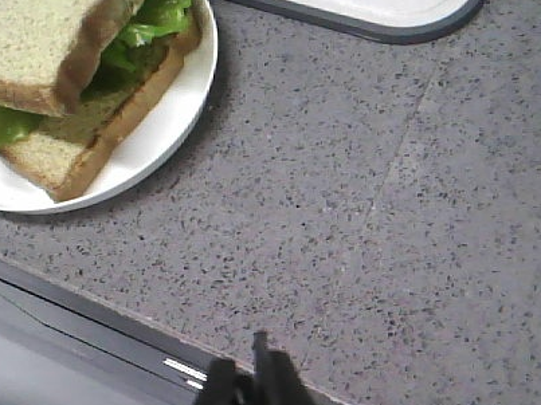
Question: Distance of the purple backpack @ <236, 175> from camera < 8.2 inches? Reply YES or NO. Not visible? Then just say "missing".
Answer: missing

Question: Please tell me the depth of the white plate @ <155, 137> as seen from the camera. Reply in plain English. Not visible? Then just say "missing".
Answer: 14.0 inches from the camera.

